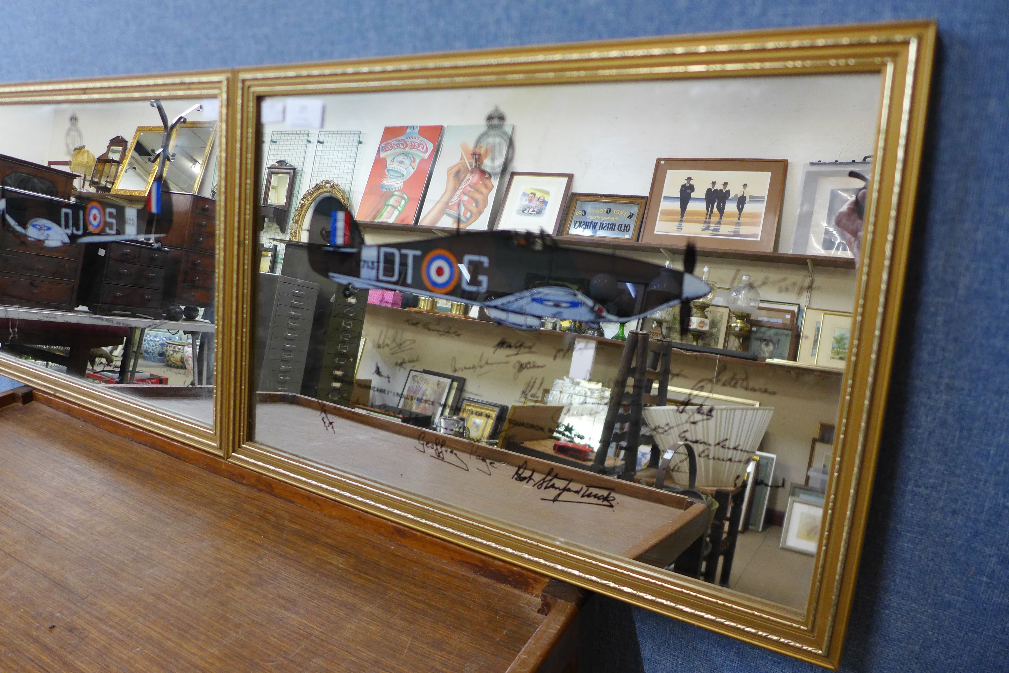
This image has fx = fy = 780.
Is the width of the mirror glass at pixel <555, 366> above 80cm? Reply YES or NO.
NO
